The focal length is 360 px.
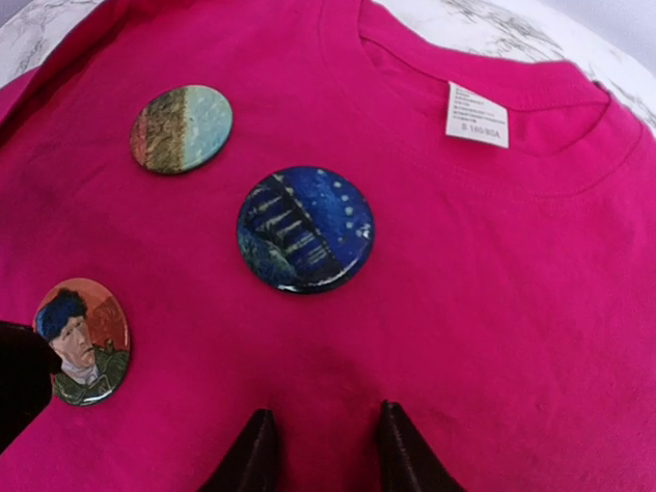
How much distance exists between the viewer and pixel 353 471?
9.0 cm

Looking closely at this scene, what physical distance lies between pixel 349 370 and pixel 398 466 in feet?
0.110

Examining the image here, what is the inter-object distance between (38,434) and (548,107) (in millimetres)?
246

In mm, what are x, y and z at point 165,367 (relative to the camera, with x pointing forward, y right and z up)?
(99, -50, -38)

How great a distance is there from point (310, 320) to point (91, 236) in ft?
0.289

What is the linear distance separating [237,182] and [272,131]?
0.084 feet

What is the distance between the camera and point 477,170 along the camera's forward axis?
0.126 m

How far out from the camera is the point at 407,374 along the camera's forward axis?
0.330 feet

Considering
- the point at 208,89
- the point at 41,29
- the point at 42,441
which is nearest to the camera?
the point at 42,441

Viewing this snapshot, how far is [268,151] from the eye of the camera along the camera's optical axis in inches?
5.06

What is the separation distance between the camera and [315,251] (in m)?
0.110

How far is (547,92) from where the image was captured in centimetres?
13.4

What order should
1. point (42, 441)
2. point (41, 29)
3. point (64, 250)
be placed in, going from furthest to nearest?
point (41, 29), point (64, 250), point (42, 441)

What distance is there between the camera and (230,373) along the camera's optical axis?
100 millimetres

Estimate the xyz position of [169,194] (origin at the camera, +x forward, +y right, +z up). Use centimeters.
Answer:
(12.1, -5.8, 1.9)

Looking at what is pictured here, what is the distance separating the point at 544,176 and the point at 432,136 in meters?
0.049

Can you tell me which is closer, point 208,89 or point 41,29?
point 208,89

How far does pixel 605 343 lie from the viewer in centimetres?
10.2

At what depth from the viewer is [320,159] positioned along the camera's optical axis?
0.127 m

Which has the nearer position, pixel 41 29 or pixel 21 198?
pixel 21 198

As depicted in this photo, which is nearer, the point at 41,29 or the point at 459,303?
the point at 459,303

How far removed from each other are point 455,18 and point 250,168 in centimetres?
15.8

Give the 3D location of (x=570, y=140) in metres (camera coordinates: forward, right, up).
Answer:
(0.128, 0.107, 0.046)
